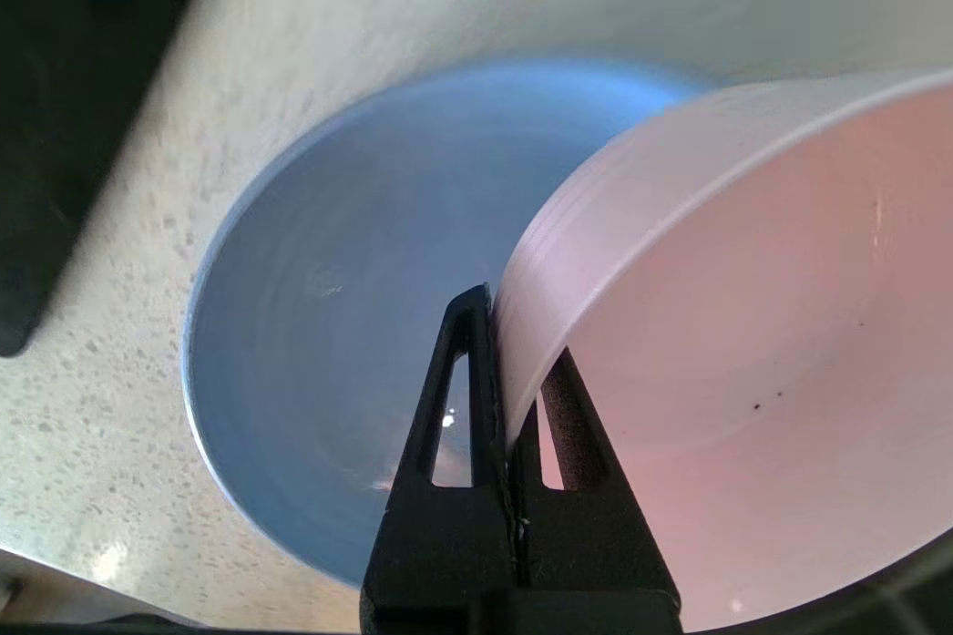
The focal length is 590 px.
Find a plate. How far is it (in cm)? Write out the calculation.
Position in the image: (322, 320)
Edge pixels: (227, 497), (522, 65)
Span in pixels = √((522 − 227)² + (497 − 65)²) = 523 px
Actual span ≈ 16.8 cm
Depth = focal length × actual span / span in pixels = 590 × 16.8 / 523 = 19.0 cm
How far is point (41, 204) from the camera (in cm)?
17.5
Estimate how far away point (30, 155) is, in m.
0.17
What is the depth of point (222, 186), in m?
0.18
